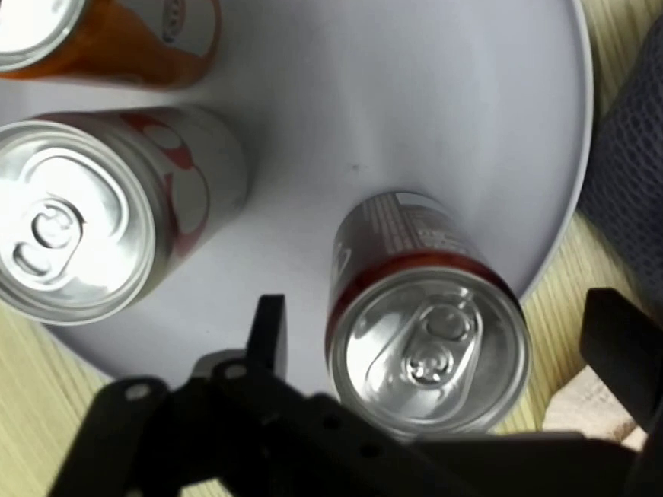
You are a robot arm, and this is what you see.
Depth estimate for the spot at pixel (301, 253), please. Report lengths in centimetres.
Close to 25.0 cm.
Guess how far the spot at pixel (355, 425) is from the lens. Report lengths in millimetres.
Around 88 mm.
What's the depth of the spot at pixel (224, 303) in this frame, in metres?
I'd say 0.258 m.
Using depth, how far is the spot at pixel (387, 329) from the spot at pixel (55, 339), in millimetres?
Estimated: 182 mm.
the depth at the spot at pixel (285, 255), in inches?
About 9.9 in.
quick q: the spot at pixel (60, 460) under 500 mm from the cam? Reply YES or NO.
YES
